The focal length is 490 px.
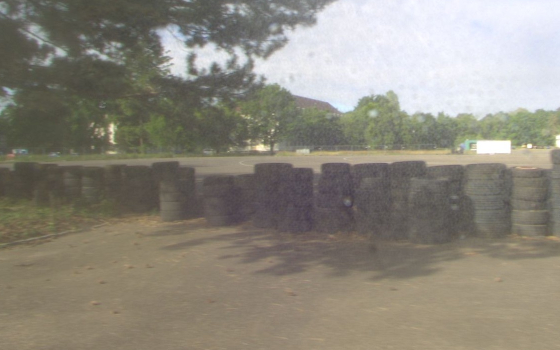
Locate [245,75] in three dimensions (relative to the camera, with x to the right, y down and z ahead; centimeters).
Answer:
(-94, -269, 1382)

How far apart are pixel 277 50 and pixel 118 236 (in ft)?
17.8

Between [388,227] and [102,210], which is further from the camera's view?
[102,210]

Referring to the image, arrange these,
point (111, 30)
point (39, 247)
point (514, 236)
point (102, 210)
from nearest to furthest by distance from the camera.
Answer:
point (111, 30)
point (514, 236)
point (39, 247)
point (102, 210)

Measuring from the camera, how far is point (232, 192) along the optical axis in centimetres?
965

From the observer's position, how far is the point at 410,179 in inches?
311

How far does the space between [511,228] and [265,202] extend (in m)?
4.32

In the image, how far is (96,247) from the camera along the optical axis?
778cm

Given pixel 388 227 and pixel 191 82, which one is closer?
pixel 388 227

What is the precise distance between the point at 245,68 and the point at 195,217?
4853 millimetres

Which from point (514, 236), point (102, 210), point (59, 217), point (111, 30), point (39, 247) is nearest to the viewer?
point (111, 30)

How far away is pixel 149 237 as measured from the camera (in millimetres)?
8456

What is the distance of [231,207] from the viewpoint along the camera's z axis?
31.8 feet

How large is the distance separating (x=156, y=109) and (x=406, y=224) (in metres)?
8.44

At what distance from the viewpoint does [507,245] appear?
6.82 m

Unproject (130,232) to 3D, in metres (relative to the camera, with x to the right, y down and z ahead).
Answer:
(-2.60, 0.97, 8.99)

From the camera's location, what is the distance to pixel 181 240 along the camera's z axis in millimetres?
8080

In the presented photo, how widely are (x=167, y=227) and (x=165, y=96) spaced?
14.4ft

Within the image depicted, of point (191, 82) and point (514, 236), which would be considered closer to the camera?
point (514, 236)

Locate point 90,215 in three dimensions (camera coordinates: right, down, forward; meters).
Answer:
(-3.84, 0.78, 10.54)

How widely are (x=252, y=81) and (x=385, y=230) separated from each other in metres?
7.37

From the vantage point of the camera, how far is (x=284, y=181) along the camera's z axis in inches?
344

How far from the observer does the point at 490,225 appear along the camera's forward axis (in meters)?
7.23
